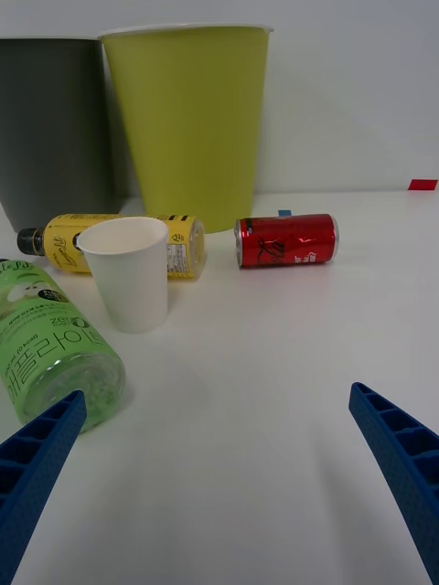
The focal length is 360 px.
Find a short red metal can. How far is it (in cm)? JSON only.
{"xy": [286, 239], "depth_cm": 37.1}
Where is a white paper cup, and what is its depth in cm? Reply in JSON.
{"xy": [131, 271], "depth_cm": 26.7}
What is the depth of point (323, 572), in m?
0.159
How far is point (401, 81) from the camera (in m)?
0.525
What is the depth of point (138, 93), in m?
0.395
